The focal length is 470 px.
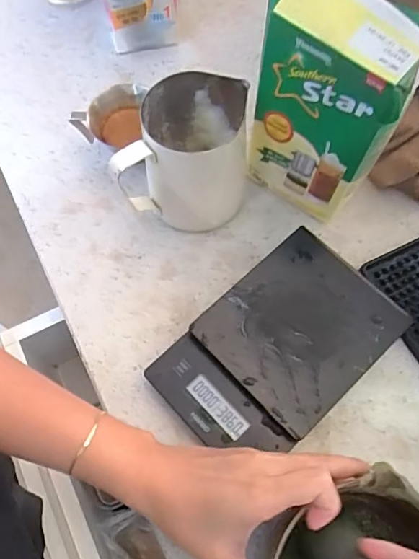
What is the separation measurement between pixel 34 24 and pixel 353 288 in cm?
46.9

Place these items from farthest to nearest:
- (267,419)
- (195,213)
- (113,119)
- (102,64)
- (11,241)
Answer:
1. (11,241)
2. (102,64)
3. (113,119)
4. (195,213)
5. (267,419)

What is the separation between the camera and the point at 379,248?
1.408 ft

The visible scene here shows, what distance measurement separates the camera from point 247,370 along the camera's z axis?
0.360 meters

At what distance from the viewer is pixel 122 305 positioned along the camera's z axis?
0.409m

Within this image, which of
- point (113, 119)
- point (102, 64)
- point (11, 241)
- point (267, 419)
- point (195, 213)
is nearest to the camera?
point (267, 419)

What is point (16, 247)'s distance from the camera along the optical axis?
127.0 centimetres

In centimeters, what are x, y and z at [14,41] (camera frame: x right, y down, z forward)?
(-22.3, -27.1, 52.3)

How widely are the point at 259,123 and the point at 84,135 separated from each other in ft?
0.601

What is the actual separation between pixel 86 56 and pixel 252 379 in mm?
407

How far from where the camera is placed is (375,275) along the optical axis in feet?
1.368

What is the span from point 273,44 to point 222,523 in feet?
1.039

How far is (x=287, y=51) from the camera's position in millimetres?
331

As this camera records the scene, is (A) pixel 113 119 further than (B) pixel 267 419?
Yes

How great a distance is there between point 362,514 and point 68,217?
34.7 cm

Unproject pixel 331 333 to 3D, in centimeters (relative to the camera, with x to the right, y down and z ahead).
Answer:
(9.6, 4.3, 37.5)

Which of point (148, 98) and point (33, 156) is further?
point (33, 156)

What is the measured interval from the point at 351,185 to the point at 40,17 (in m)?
0.416

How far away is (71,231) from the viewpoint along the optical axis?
1.427ft

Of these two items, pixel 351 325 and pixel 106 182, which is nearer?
pixel 351 325

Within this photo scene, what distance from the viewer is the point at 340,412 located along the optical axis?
37.7 cm

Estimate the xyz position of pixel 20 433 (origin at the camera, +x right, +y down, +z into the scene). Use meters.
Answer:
(-0.114, 0.093, 0.274)

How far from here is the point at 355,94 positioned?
1.068 feet
